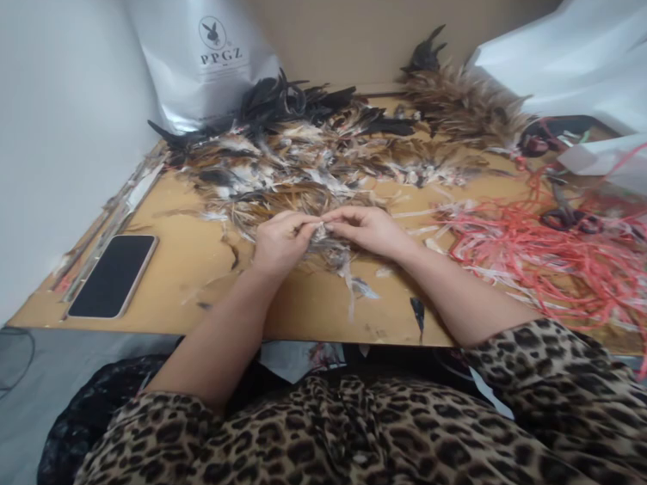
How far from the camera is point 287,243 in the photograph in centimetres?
32.0

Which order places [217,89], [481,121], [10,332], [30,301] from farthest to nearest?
[10,332]
[481,121]
[217,89]
[30,301]

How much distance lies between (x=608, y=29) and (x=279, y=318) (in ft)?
3.033

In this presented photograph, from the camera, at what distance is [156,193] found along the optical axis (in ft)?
1.579

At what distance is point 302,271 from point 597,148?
20.08 inches

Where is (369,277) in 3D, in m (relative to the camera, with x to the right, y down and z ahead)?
(0.059, 0.059, 0.396)

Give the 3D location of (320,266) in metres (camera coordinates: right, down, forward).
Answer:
(-0.007, 0.043, 0.398)

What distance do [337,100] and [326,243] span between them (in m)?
0.498

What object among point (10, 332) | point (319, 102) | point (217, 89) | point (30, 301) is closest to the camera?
point (30, 301)

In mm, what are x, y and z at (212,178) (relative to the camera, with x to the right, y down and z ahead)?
(-195, -150, 439)

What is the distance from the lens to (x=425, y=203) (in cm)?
47.3

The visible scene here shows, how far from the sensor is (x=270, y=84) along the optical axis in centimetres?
50.5

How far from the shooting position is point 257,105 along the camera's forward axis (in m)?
0.518

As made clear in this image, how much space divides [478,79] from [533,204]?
0.389m

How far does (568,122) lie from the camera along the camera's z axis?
0.567 metres

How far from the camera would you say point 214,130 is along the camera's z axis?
1.765 ft

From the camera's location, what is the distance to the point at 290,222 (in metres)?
0.326

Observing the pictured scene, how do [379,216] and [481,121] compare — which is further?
[481,121]

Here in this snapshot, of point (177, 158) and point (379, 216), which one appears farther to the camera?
point (177, 158)

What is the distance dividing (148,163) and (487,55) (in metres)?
0.838

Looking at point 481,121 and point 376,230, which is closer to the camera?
point 376,230

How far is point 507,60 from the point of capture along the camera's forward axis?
592 millimetres

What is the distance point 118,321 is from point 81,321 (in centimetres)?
5.6
